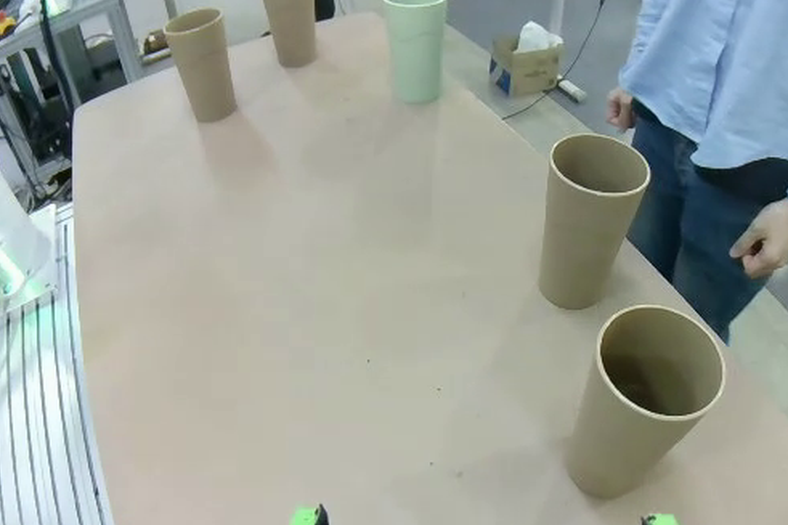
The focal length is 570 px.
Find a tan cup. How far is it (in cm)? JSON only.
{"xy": [591, 231], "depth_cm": 47.0}
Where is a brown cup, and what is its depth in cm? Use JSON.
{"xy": [194, 36], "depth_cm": 64.6}
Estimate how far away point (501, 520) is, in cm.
44.1
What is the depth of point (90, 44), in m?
2.430
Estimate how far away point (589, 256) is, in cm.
49.6
